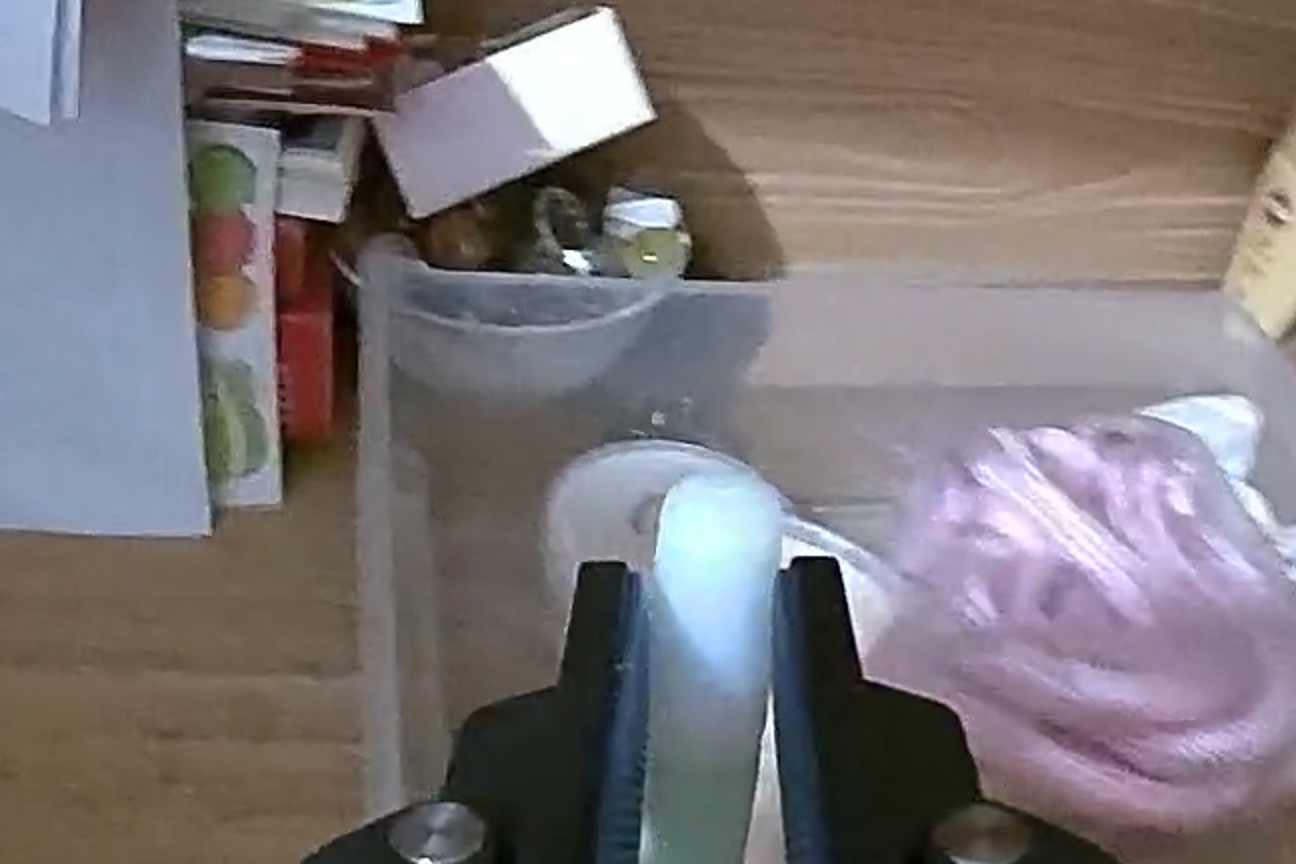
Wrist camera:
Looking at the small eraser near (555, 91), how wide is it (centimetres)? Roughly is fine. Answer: about 4 centimetres
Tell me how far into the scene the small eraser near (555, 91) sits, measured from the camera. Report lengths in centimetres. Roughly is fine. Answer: about 33 centimetres
